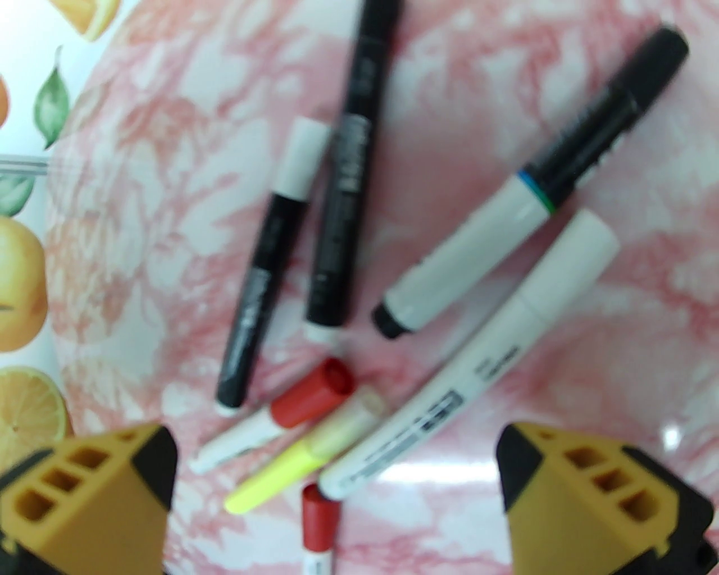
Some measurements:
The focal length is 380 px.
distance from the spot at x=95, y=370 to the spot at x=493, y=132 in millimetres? I'd say 428 millimeters.
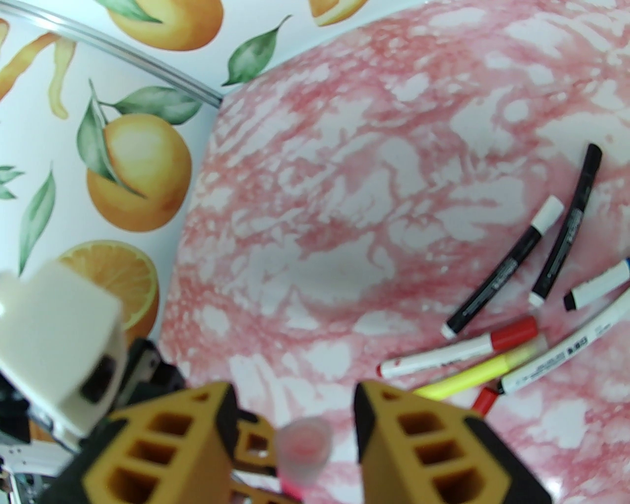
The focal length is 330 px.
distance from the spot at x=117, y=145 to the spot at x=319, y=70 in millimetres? I'd say 472 millimeters.
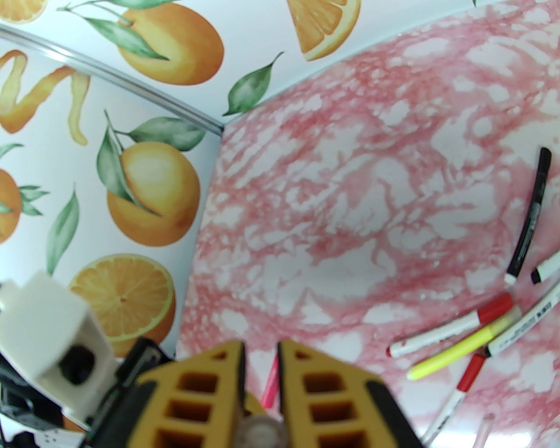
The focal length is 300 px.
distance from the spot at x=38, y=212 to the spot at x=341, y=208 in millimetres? I'd say 643 millimeters.
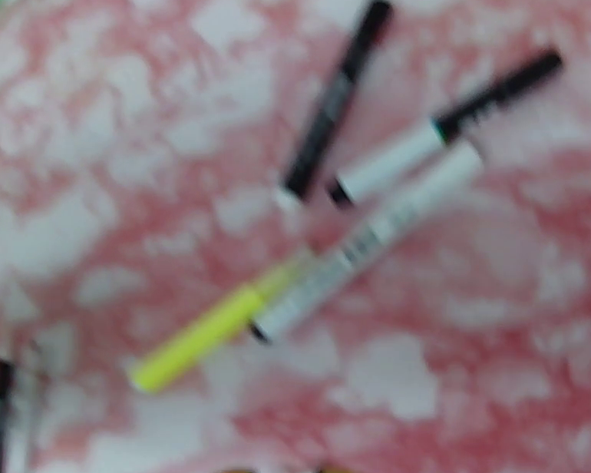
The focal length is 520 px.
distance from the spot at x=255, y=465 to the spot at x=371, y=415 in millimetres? I'd say 69 millimeters.
